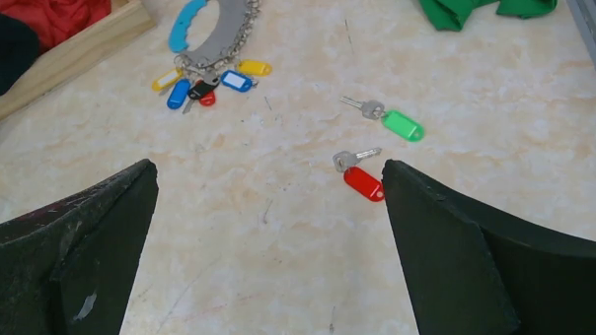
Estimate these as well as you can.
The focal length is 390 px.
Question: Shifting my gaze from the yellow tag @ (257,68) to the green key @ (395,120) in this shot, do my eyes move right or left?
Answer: Right

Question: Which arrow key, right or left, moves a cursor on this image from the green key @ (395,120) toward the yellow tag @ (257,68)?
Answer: Left

